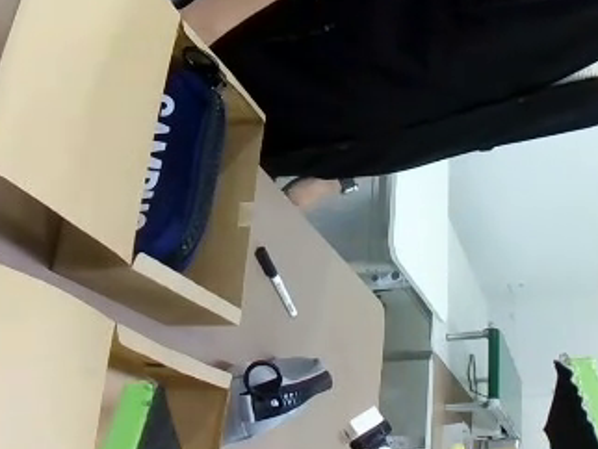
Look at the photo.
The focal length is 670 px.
Say the depth of the spot at pixel (457, 292). In centimetres, please. Round it. Reply in plain English.
Answer:
I'd say 233 centimetres.
The case at (182, 169) is it farther from camera than the pen at (275, 279)? (yes/no)
Answer:
no
More than 70 centimetres between the camera and the spot at pixel (337, 410)? (yes/no)
Answer:
yes
Where along the depth axis is the spot at pixel (205, 314), counting from the camera (centimetres)? Round it. Reply in plain English.
Answer:
Looks like 62 centimetres.
how far away is the spot at pixel (528, 56) from the camera in this shot
In centimetres, please. Round it. Reply in plain English.
Answer:
78 centimetres, roughly.
